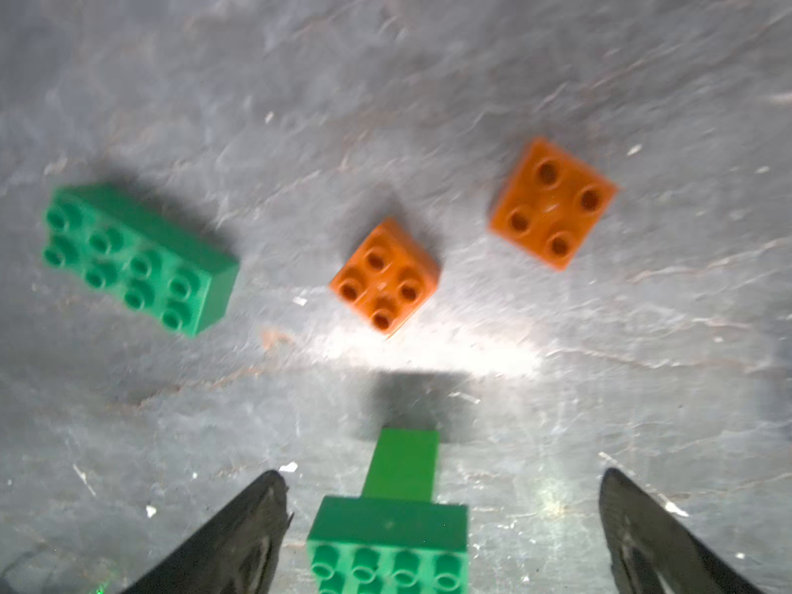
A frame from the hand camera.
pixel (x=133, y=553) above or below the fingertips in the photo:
below
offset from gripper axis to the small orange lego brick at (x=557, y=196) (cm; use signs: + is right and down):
3.7, -6.6
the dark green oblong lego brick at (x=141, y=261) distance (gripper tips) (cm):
14.2
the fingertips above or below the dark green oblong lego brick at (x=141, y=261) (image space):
below
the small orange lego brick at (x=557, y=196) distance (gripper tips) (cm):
9.1
